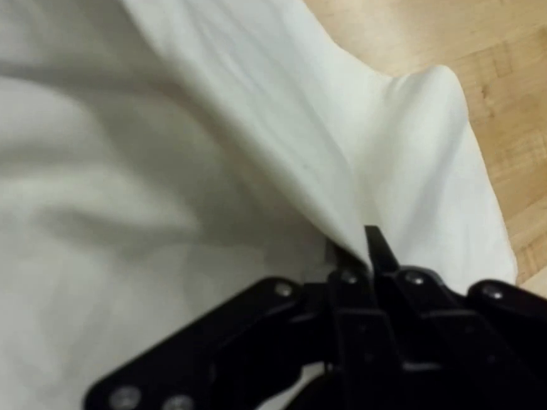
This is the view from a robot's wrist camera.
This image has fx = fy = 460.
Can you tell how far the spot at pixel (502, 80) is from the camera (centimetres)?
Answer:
36.7
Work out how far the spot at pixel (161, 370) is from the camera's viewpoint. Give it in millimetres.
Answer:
89
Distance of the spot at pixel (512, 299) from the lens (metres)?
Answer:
0.115
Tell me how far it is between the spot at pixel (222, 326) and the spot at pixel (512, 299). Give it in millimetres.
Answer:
73
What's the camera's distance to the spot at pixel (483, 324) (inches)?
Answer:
3.9
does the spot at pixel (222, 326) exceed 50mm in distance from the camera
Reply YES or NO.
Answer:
YES
